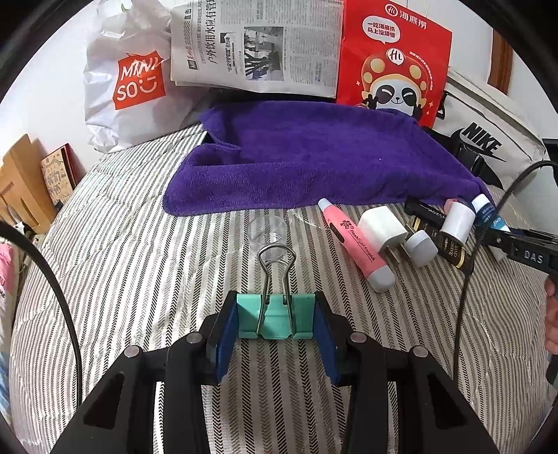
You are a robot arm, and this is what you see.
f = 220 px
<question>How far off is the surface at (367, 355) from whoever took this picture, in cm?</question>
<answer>Roughly 6.2 centimetres.</answer>
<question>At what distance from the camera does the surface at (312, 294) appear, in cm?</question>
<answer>Roughly 10.7 centimetres.</answer>
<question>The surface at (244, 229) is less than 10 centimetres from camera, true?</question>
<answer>No.</answer>
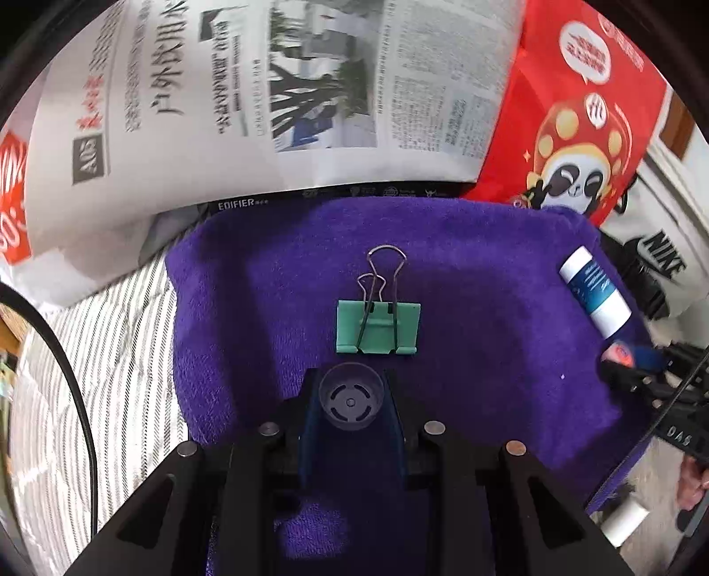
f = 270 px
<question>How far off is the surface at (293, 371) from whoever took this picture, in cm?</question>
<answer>Roughly 12.8 centimetres.</answer>
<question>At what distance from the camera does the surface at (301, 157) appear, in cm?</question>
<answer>Roughly 12.2 centimetres.</answer>
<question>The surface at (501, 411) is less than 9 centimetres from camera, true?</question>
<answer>No.</answer>
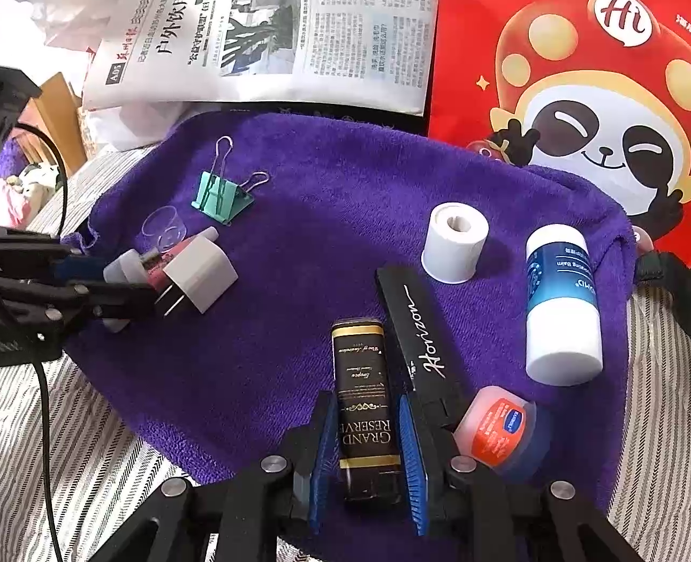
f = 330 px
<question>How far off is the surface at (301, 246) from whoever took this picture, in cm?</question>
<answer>Roughly 18.4 centimetres.</answer>
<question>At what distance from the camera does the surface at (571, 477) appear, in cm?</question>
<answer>Roughly 8.7 centimetres.</answer>
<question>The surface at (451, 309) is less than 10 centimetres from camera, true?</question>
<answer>No.</answer>
